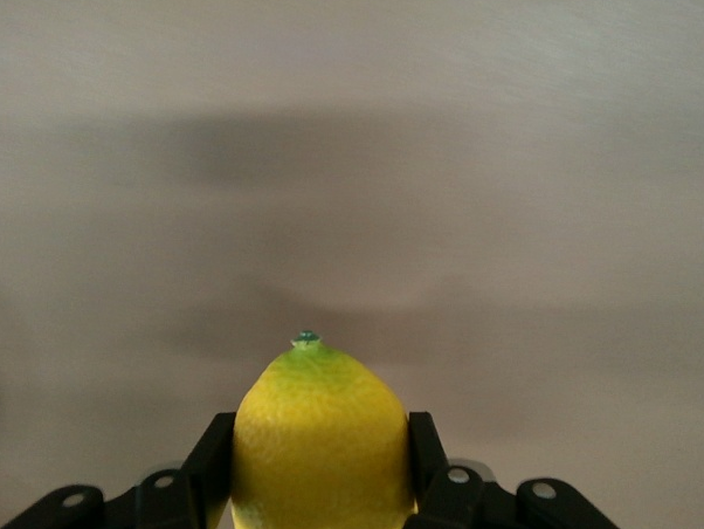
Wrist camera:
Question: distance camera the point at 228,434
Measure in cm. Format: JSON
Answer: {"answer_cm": 14.2}

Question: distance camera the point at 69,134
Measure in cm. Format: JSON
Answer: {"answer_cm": 21.7}

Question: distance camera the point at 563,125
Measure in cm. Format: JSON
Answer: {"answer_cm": 18.9}

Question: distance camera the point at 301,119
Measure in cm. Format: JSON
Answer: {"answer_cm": 20.2}

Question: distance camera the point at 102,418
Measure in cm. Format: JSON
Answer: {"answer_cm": 27.6}

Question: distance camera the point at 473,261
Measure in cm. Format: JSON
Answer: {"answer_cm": 21.4}

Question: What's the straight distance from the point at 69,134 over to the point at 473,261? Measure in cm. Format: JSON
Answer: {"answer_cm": 20.3}

